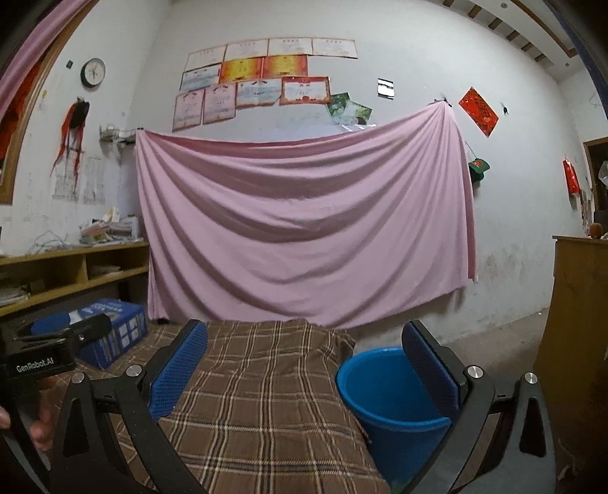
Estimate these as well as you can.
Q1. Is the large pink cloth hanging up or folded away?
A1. The pink cloth is hanging up along the wall.

Q2. How far is it from the surface at (x=311, y=84) over to the blue plastic bucket at pixel (x=387, y=391), in cm?
A2. The direct distance between the surface at (x=311, y=84) and the blue plastic bucket at pixel (x=387, y=391) works out to 143.9 cm.

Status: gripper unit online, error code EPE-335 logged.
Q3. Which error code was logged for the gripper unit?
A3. The logged error code is EPE-335.

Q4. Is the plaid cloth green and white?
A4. No, it's mostly brown.

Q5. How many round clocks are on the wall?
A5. There is one round clock on the wall.

